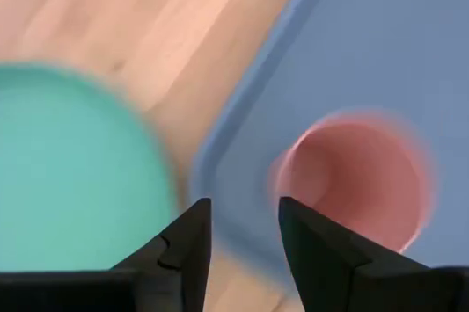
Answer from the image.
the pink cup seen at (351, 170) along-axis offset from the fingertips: 4.1 inches
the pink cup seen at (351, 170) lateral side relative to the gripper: right
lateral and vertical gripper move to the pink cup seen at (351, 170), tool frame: right: 3.6 inches; down: 1.1 inches
